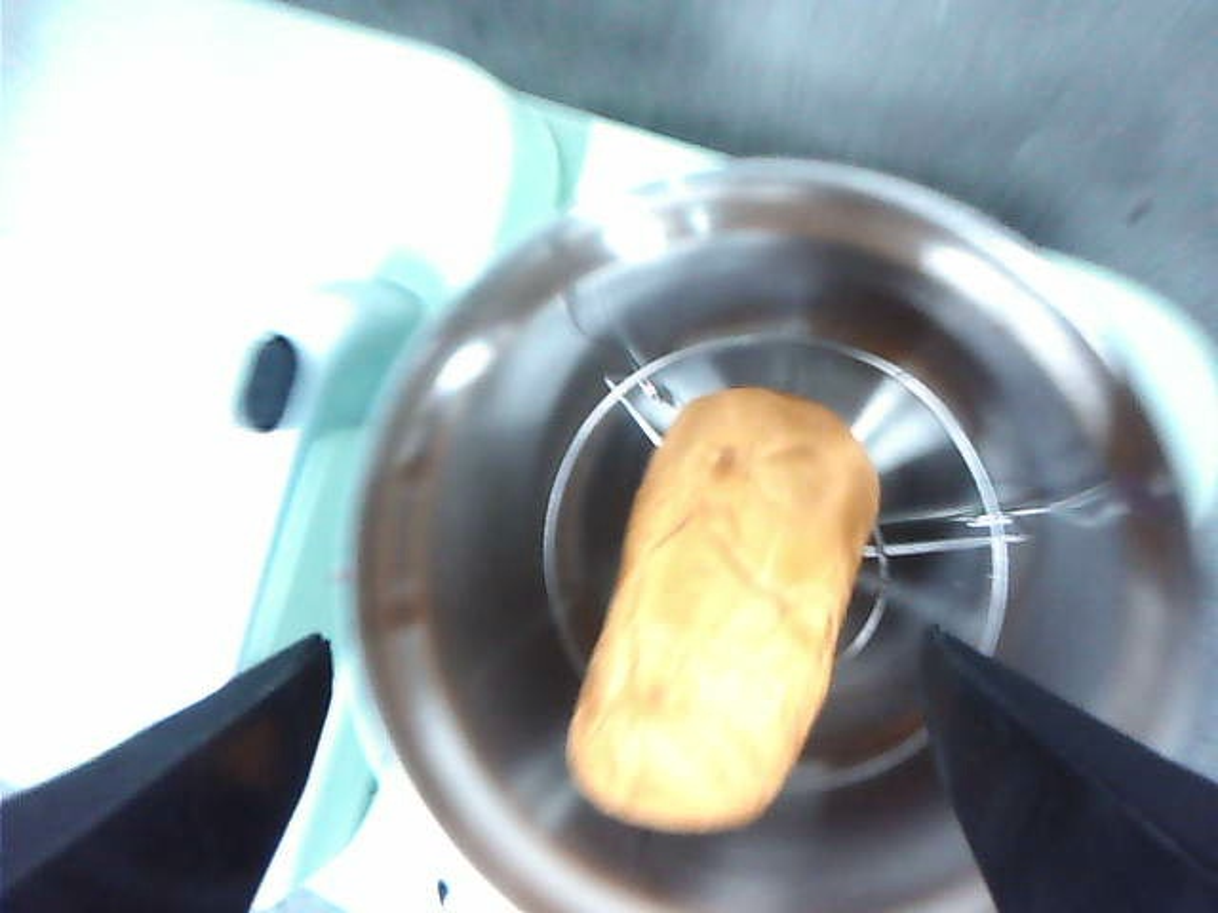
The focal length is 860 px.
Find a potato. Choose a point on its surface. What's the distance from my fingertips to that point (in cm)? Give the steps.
Where the fingertips would meet: at (631, 659), depth ≈ 12.3 cm
Potato: at (705, 689), depth ≈ 16.2 cm
Ahead = object depth − fingertip depth = 16.2 − 12.3 = 3.9 cm
Right of the fingertips ≈ 1.4 cm
Down from the fingertips ≈ 1.5 cm
Distance = √(ahead² + right² + down²) = √(3.9² + 1.4² + 1.5²) = 4.4 cm
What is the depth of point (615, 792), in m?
0.167
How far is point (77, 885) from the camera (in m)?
0.074
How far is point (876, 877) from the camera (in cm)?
17.8
